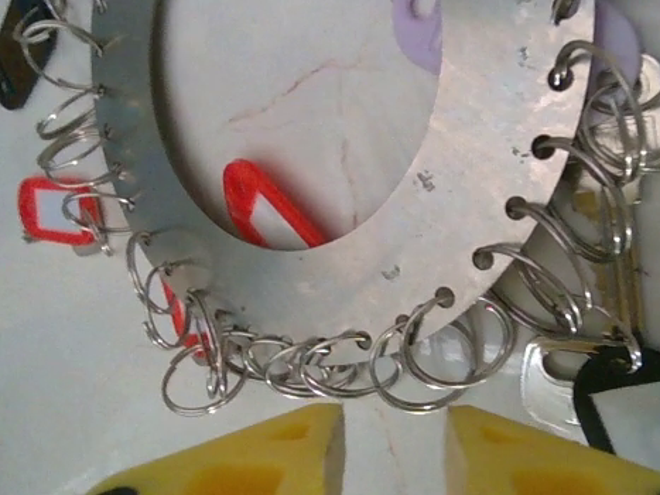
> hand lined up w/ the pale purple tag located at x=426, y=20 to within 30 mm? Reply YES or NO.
NO
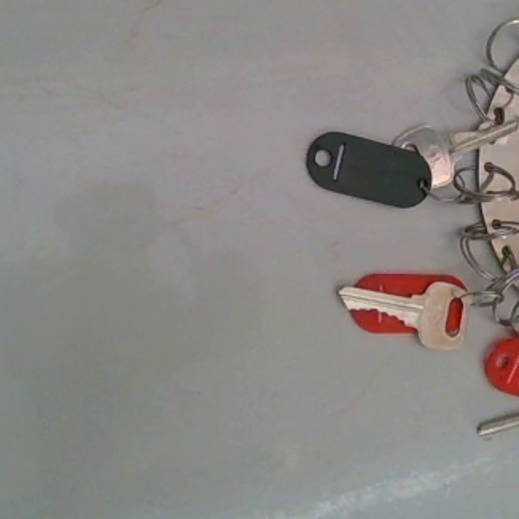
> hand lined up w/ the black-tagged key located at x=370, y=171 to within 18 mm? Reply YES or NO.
NO
